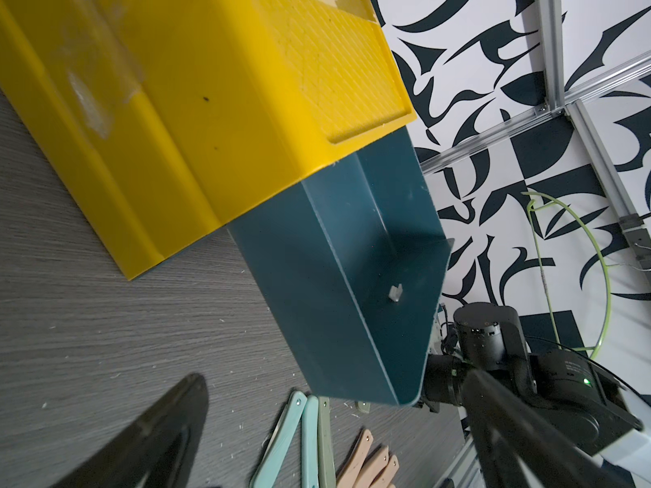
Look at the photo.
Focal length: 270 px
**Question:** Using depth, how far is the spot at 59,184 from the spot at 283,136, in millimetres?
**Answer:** approx 229 mm

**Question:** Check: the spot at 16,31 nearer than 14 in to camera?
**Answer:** Yep.

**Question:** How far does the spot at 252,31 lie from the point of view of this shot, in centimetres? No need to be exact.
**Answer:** Approximately 10 cm.

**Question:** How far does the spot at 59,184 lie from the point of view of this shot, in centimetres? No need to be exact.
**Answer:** Roughly 22 cm.

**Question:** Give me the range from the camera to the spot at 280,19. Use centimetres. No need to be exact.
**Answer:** That's 11 cm.

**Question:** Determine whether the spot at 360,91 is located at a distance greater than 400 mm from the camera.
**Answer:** Nope.

